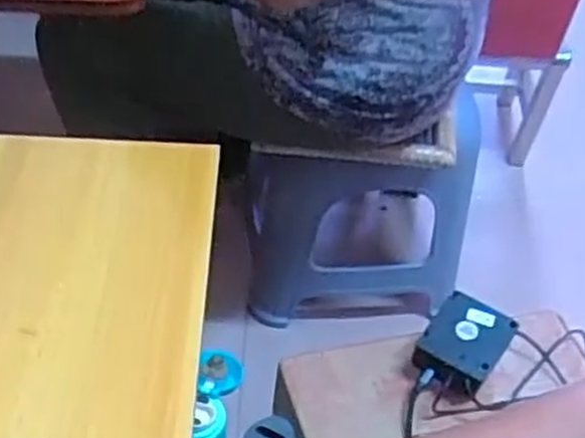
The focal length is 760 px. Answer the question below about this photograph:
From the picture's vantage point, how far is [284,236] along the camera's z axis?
104.9 cm

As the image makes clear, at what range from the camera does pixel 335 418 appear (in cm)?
75.0

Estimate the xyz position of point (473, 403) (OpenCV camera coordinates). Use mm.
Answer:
(177, 182, 759)

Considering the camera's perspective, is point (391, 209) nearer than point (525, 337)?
No

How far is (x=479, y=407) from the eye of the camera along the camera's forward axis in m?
0.76

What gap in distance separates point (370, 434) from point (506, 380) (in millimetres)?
153

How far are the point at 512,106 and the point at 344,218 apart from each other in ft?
1.37

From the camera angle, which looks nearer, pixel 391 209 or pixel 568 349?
pixel 568 349

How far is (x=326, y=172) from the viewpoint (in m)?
0.99

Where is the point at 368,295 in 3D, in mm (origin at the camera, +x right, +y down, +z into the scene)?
(108, 113, 1122)

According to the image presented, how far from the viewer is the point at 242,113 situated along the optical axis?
2.856 ft

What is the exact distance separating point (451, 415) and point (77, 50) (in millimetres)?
536

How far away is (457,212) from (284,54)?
0.38 metres

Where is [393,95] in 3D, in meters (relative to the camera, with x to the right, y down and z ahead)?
(0.097, -0.119, 0.808)

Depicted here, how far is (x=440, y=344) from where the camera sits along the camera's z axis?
0.75 m

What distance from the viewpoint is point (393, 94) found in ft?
2.65

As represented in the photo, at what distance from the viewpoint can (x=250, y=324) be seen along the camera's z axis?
3.641ft

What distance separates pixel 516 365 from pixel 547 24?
0.62 m

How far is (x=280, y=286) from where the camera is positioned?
1092 mm

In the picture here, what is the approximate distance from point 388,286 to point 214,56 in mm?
456
